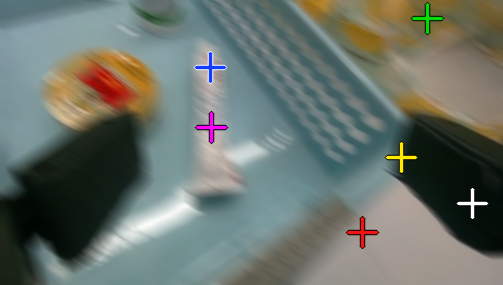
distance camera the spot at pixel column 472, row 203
0.062 m

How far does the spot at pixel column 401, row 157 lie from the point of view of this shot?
0.085 m

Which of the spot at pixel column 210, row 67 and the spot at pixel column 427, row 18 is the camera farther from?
The spot at pixel column 427, row 18

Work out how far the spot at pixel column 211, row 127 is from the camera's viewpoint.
0.187 m

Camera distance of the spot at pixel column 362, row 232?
0.194 m

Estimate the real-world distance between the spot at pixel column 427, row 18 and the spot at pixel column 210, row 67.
0.292 m

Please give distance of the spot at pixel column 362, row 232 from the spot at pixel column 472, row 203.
0.145 m

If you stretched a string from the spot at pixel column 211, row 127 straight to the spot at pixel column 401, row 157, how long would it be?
0.129 m

